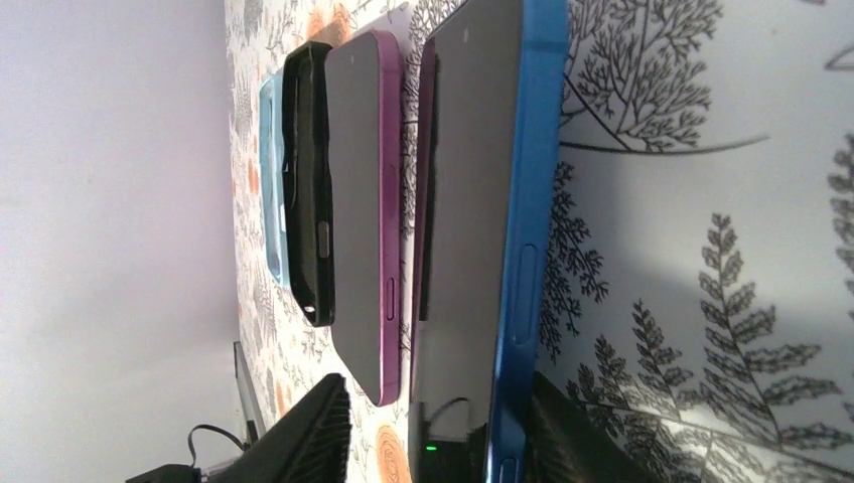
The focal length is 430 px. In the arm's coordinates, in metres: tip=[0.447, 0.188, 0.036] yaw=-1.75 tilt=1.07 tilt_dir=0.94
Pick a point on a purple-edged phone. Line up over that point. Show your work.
Purple-edged phone: at (366, 62)
Going straight down, the gripper lands at: (466, 392)
Gap right in the image ≈ -0.065 m
Gap up in the image ≈ 0.097 m
Image right, in the arm's axes = (cos(yaw), sin(yaw)) = (cos(-1.75), sin(-1.75)) = (-0.178, -0.984)
Image up, in the arm's axes = (-sin(yaw), cos(yaw)) = (0.984, -0.178)
Move = gap right · image right + gap up · image up = -0.065 · (-0.178, -0.984) + 0.097 · (0.984, -0.178) = (0.107, 0.047) m
Goal = tip + move = (0.447, 0.188) + (0.107, 0.047) = (0.554, 0.235) m
Distance to move = √(0.107² + 0.047²) = 0.117 m
Lined up to begin with (within 0.02 m)? 0.117 ≥ 0.02, so no
